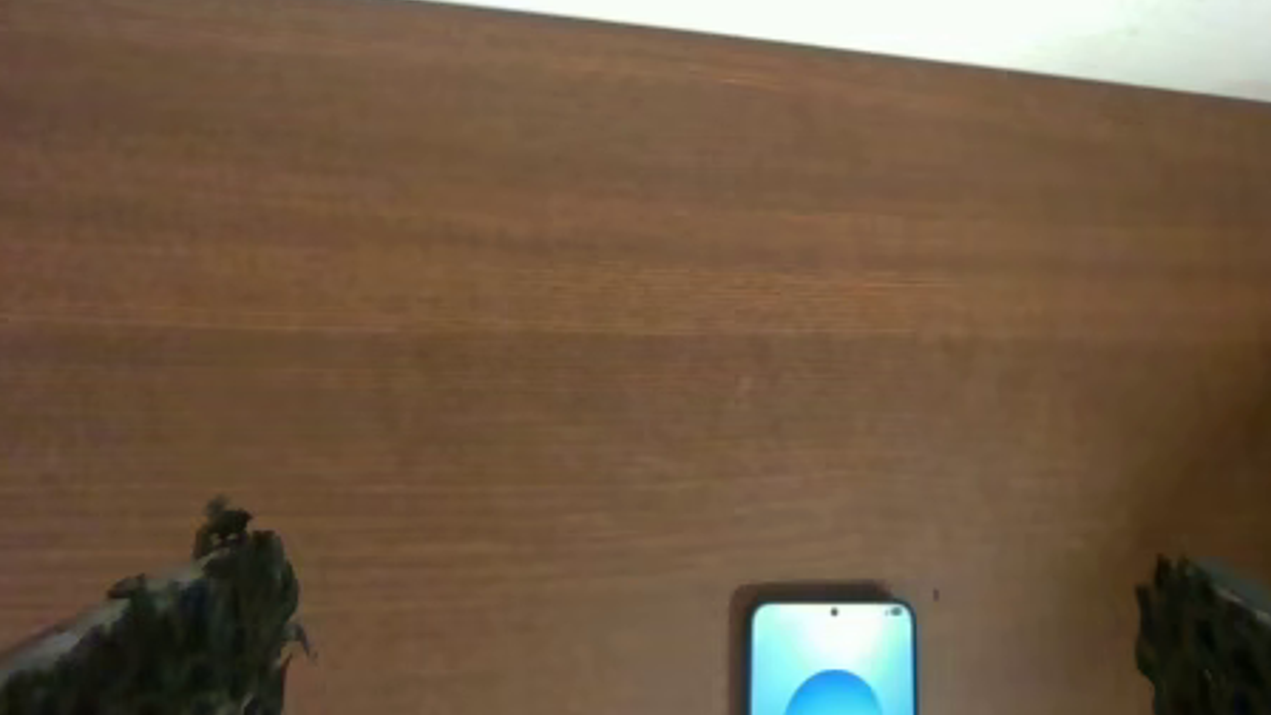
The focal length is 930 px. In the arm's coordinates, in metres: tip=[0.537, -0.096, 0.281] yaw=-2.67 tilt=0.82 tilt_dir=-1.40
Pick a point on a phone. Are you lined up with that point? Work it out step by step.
Phone: at (832, 651)
Going straight down, the gripper lands at: (505, 577)
Offset right in the image ≈ 0.135 m
Offset up in the image ≈ -0.028 m
Image right, in the arm's axes = (cos(yaw), sin(yaw)) = (cos(-2.67), sin(-2.67)) = (-0.891, -0.454)
Image up, in the arm's axes = (-sin(yaw), cos(yaw)) = (0.454, -0.891)
Move = offset right · image right + offset up · image up = 0.135 · (-0.891, -0.454) + (-0.028) · (0.454, -0.891) = (-0.133, -0.036) m
Goal = tip + move = (0.537, -0.096) + (-0.133, -0.036) = (0.404, -0.132) m
Distance to move = √((-0.133)² + (-0.036)²) = 0.138 m
Lined up (within 0.02 m)? 0.138 ≥ 0.02, so no
